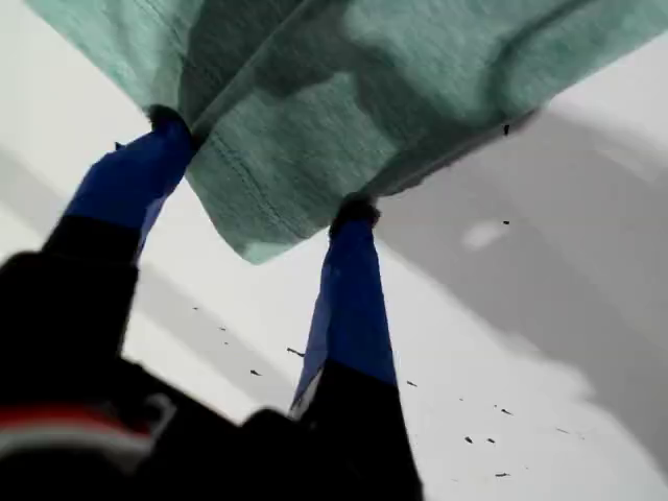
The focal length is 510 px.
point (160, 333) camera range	0.24 metres
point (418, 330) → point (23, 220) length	0.17 metres
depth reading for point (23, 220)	0.22 metres
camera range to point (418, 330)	0.18 metres
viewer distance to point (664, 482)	0.20 metres
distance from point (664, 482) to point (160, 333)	0.22 metres
